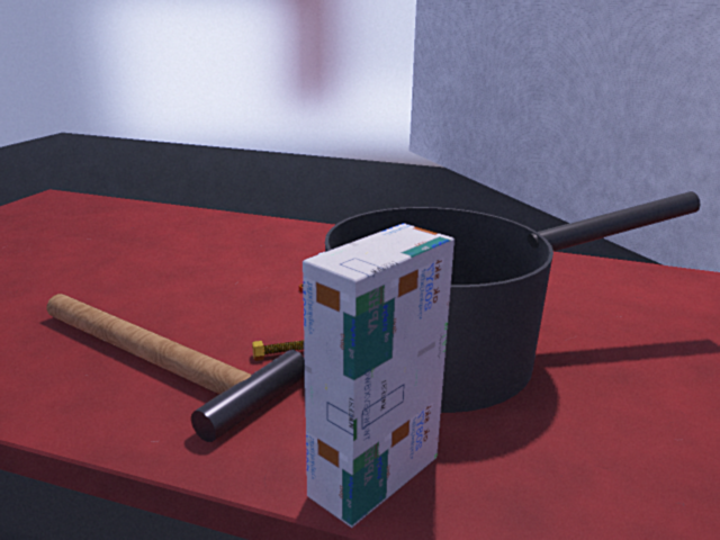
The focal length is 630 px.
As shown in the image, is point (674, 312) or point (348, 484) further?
point (674, 312)

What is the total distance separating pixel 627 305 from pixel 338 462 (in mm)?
455

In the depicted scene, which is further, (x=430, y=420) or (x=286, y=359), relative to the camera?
(x=286, y=359)

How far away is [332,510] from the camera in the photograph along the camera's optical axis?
41.1 centimetres

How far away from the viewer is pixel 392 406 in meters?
0.398

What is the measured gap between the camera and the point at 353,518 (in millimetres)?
400

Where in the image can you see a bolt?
(275,348)

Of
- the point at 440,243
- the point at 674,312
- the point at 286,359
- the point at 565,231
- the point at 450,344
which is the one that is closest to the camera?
the point at 440,243

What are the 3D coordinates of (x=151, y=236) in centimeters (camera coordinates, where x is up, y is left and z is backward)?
(4.7, 29.4, -89.0)

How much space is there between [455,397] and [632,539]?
6.40 inches

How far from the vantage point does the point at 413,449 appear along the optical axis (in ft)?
1.427

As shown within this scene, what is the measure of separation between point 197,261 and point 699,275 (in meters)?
0.637

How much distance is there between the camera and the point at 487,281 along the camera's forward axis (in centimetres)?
65.3

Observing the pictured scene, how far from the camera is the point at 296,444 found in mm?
477

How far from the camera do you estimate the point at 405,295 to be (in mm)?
375

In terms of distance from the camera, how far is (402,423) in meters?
0.413

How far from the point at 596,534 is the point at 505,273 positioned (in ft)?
0.935

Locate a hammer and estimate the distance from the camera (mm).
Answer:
[189, 367], 538 mm

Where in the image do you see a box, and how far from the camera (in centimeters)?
(374, 365), 37.0 centimeters

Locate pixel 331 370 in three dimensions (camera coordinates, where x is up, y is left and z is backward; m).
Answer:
(-0.059, 0.017, -0.371)
